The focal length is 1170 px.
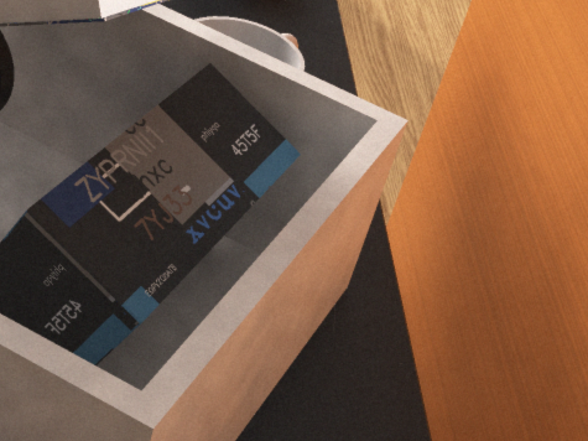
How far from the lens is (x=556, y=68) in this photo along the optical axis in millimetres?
1147

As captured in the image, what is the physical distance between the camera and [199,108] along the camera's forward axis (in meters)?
0.588

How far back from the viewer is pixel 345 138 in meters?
0.616

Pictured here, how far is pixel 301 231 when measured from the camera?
516 millimetres

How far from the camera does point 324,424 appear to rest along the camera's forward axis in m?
0.595

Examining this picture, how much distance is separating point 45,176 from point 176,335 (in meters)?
0.143

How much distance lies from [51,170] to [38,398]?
28.7cm

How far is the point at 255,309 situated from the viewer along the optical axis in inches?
18.72

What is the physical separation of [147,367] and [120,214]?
4.21 inches

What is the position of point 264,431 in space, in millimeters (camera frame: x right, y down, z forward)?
(-15, 105, 581)

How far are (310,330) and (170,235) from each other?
5.12 inches

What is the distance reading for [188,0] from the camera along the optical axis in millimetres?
899

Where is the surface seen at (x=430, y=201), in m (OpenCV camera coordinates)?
(0.172, -0.024, 1.468)

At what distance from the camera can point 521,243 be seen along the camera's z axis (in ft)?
3.843

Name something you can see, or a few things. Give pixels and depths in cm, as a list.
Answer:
- box (134, 218): 52.1 cm
